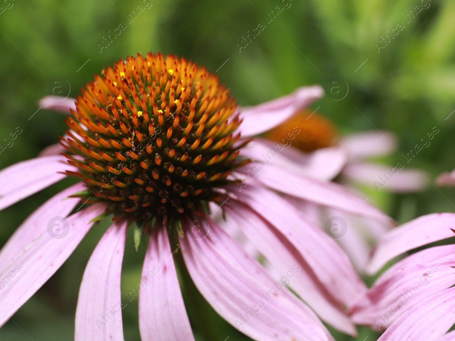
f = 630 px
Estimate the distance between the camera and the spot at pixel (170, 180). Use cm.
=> 11.2
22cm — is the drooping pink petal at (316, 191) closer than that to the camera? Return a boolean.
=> true
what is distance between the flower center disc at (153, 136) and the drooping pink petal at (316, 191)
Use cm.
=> 3.4
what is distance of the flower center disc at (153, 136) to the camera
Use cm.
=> 11.2
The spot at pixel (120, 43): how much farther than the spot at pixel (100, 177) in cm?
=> 6.7
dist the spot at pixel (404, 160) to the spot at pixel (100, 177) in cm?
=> 9.9
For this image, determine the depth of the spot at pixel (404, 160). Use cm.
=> 18.4
